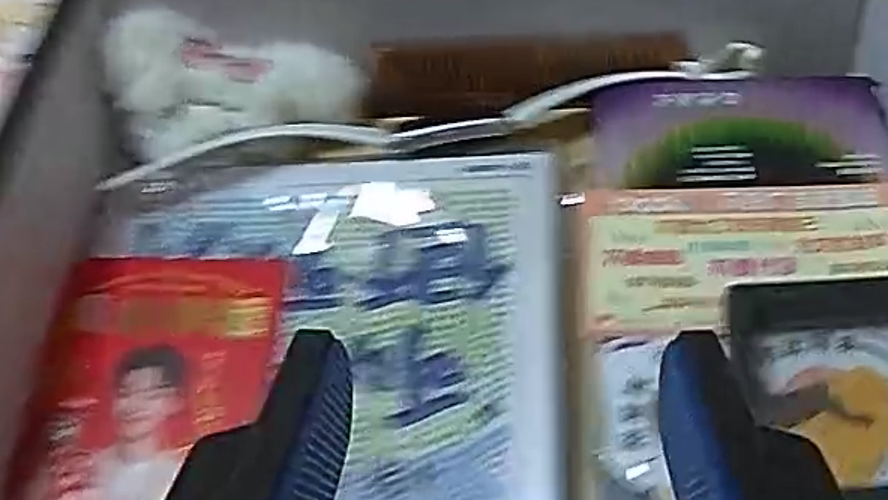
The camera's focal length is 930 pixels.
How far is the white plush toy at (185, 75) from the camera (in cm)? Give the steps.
Real span ~ 8.3 cm
Opposite edges: (108, 92), (318, 47)
Span in the image = sqrt((318 - 108)**2 + (92 - 47)**2) = 215 px
Depth = focal length * real span / span in the image = 930 * 8.3 / 215 = 35.9 cm
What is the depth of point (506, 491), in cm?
24.6
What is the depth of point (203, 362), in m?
0.279
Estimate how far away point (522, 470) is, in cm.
24.9
